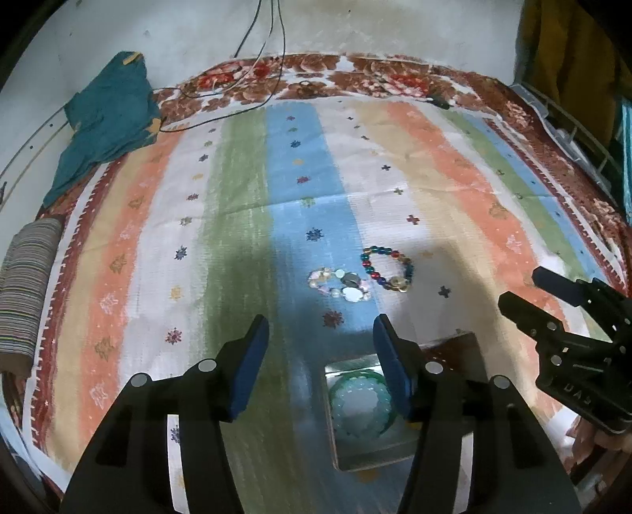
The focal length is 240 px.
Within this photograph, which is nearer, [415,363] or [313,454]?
[415,363]

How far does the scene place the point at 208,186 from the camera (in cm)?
37.2

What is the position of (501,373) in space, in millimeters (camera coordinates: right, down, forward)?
(215, 134, 206)

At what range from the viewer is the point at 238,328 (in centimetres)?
24.6

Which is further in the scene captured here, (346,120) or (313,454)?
(346,120)

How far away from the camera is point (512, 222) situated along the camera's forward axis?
1.115 ft

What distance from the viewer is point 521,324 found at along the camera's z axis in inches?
4.35

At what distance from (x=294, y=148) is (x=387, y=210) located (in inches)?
8.84

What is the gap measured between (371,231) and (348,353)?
16.2 centimetres

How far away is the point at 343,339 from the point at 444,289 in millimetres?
142

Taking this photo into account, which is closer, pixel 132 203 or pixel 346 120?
pixel 132 203

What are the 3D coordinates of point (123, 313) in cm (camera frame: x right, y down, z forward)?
(-26.8, 7.1, 24.5)

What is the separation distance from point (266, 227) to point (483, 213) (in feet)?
1.173

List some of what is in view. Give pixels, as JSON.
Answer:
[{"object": "teal cloth", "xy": [107, 119]}, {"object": "multicoloured bead bracelet", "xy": [388, 269]}, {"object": "metal tin", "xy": [395, 455]}, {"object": "wire rack", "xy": [569, 131]}, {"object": "pale green bracelet", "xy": [362, 403]}, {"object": "striped roll", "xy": [24, 285]}]

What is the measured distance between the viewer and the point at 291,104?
1.800 ft

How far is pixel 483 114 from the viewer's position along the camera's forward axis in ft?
2.054

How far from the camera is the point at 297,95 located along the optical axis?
0.587 metres

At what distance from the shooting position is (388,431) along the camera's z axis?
189 millimetres
